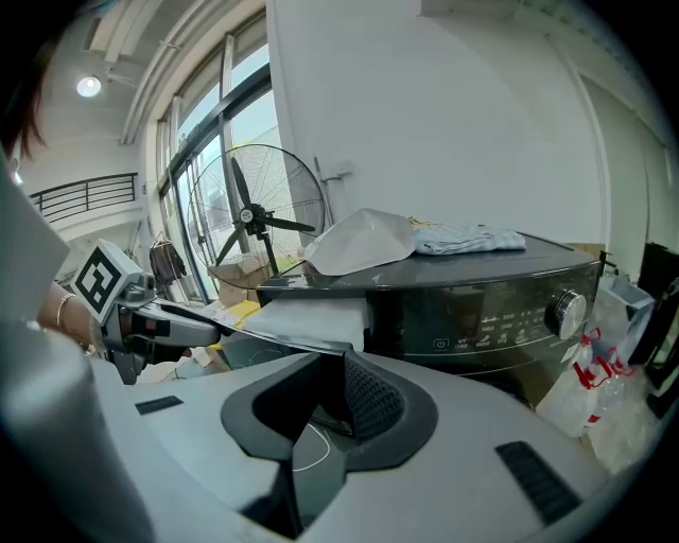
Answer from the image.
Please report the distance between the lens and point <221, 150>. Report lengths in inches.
49.6 inches
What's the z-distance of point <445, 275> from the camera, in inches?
6.5 inches
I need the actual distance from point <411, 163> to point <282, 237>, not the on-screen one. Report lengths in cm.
85.1 centimeters
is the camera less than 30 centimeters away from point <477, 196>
no
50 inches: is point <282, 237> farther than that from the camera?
no
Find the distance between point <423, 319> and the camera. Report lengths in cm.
16.4 centimeters
